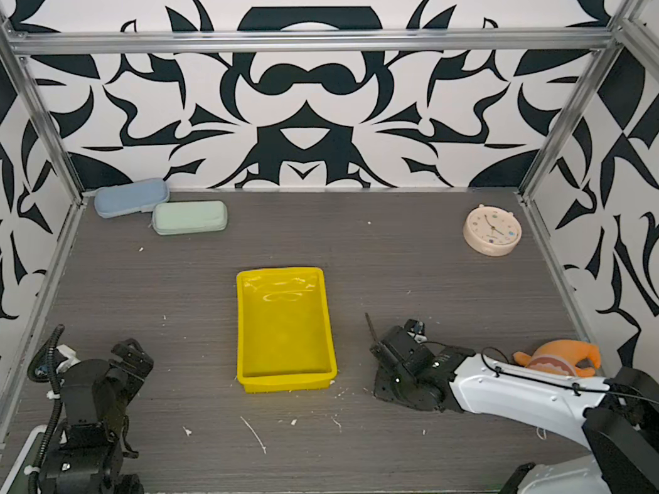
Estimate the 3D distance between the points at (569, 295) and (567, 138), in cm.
36.7
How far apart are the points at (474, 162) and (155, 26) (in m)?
0.818
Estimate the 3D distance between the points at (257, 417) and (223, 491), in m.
0.133
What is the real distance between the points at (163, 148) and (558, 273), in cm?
100.7
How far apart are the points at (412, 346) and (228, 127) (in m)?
0.684
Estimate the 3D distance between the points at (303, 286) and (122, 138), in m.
0.568
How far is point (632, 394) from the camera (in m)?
0.467
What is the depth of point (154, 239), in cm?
114.1
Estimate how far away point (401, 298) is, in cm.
103.5
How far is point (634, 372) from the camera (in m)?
0.483
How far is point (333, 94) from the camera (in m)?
1.073
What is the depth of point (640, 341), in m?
0.896
